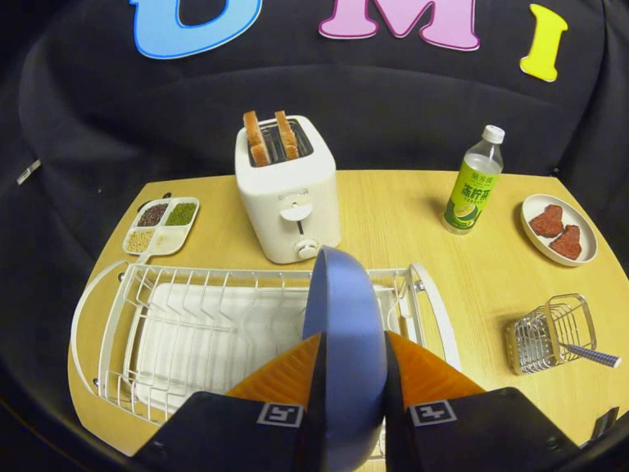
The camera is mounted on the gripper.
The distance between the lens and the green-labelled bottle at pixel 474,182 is 32.1 cm.
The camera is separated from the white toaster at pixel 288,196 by 29.2 cm.
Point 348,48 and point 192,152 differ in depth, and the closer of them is point 348,48.
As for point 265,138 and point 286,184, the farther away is point 265,138.
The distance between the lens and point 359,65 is 40.9 cm.
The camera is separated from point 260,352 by 29.4 cm.
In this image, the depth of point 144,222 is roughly 45.5 cm.
